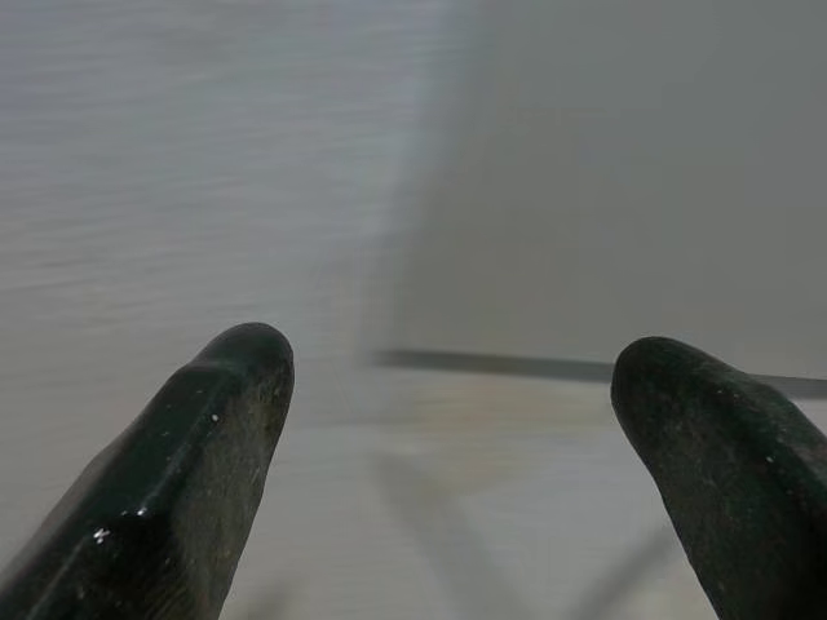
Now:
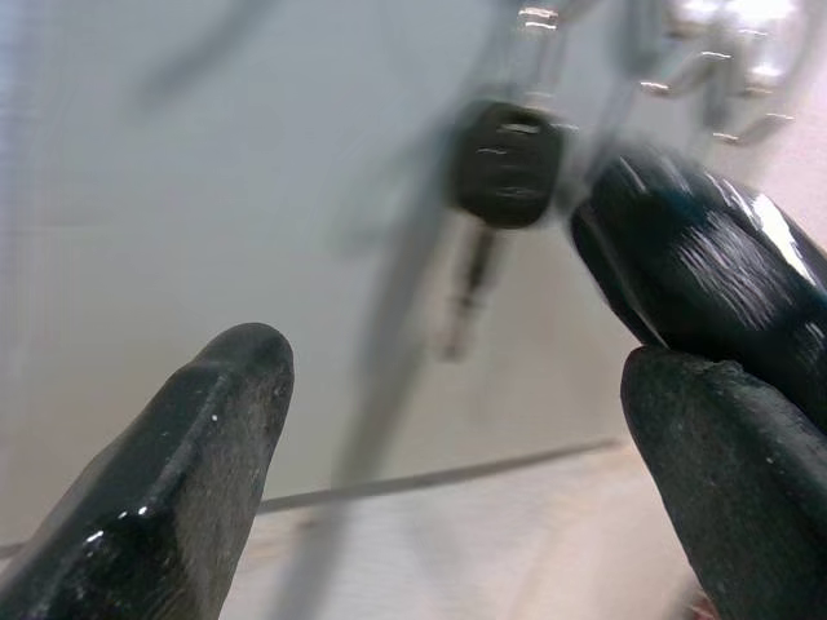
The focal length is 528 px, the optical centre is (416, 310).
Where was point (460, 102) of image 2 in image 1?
out of view
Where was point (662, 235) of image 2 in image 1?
moved
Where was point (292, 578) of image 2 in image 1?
hidden
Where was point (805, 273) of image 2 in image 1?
out of view
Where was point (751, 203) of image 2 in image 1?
out of view
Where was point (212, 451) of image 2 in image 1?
on the gripper
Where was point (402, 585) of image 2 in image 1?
hidden
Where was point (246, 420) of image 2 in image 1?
on the gripper
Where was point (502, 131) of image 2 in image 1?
out of view
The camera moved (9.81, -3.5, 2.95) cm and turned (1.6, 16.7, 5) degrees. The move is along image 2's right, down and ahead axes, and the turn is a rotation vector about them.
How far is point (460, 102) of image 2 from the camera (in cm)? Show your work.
In image 1: out of view, so can't triangulate
Depth by eye: about 15.0 cm
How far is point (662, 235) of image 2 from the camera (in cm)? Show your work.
In image 1: it moved, so can't triangulate
Depth by eye: about 9.0 cm
